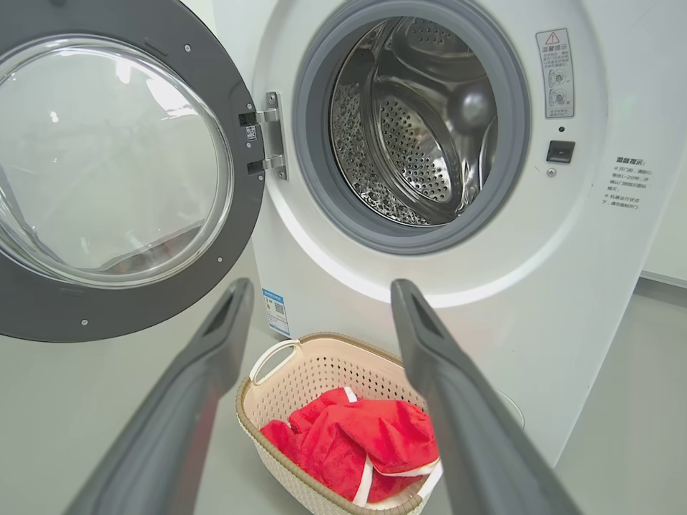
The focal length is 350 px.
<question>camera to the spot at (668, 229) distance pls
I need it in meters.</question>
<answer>Roughly 0.829 m from the viewpoint.</answer>
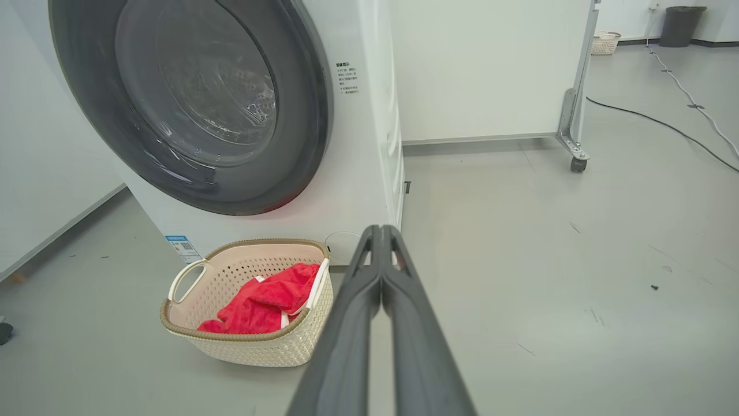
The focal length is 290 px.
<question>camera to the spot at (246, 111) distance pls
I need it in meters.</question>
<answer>Roughly 0.513 m from the viewpoint.</answer>
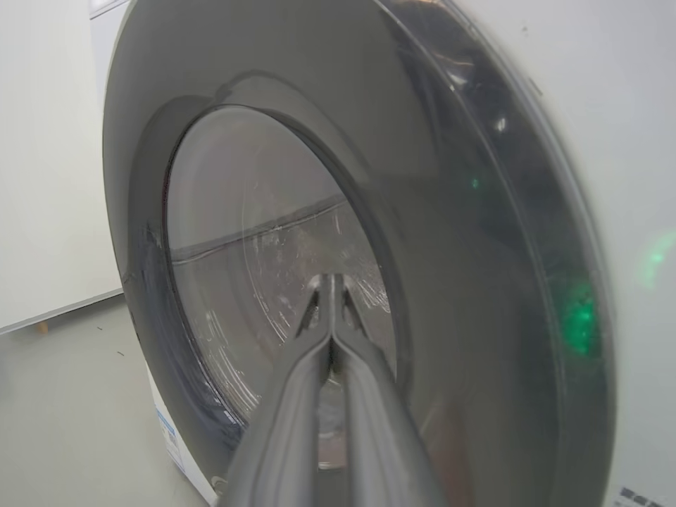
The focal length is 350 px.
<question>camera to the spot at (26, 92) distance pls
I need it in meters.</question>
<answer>Roughly 0.765 m from the viewpoint.</answer>
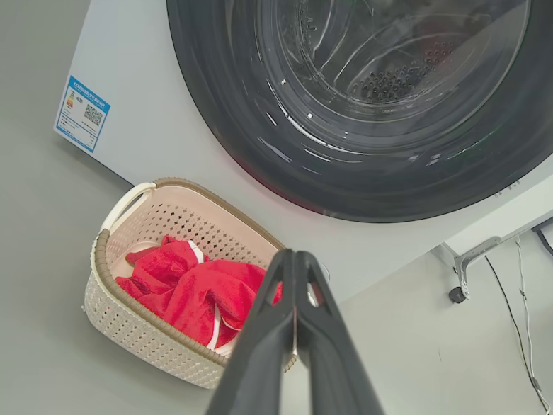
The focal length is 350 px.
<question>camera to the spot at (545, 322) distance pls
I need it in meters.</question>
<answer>Roughly 1.739 m from the viewpoint.</answer>
